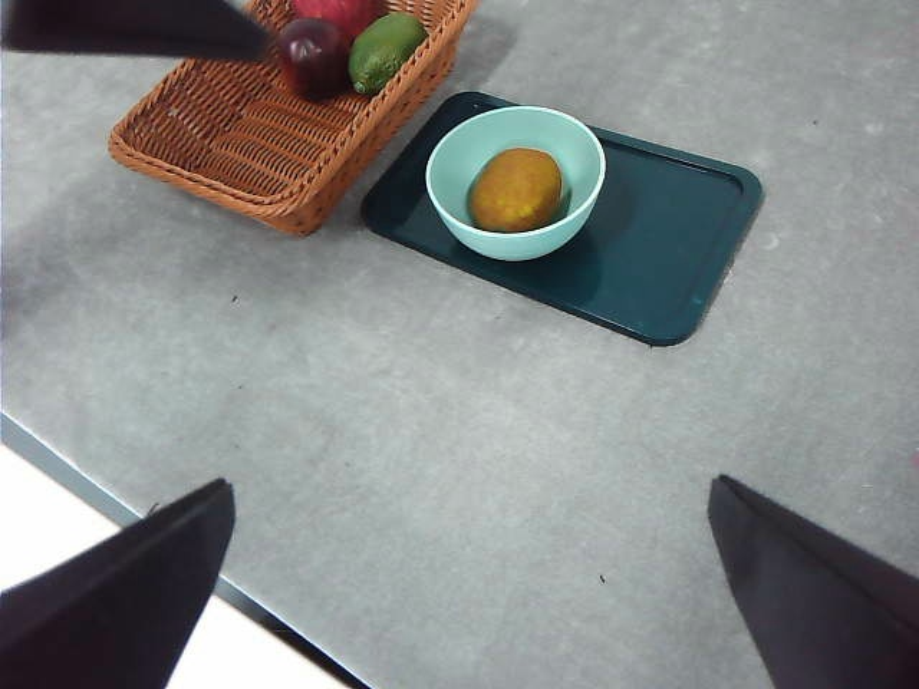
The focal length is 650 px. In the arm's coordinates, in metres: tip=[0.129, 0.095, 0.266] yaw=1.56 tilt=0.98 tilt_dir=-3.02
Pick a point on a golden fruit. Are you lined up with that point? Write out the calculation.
Golden fruit: at (517, 187)
Where the gripper would land, going straight down: (559, 677)
Error right in the picture ≈ -0.005 m
Error up in the picture ≈ 0.290 m
Picture right, in the arm's axes = (cos(yaw), sin(yaw)) = (cos(1.56), sin(1.56)) = (0.011, 1.000)
Picture up, in the arm's axes = (-sin(yaw), cos(yaw)) = (-1.000, 0.011)
Move = error right × picture right + error up × picture up = -0.005 × (0.011, 1.000) + 0.290 × (-1.000, 0.011) = (-0.290, -0.002) m
New position = tip + move = (0.129, 0.095) + (-0.290, -0.002) = (-0.161, 0.093) m
Length of the move = √((-0.290)² + (-0.002)²) = 0.290 m
Lined up (within 0.02 m)? 0.290 ≥ 0.02, so no
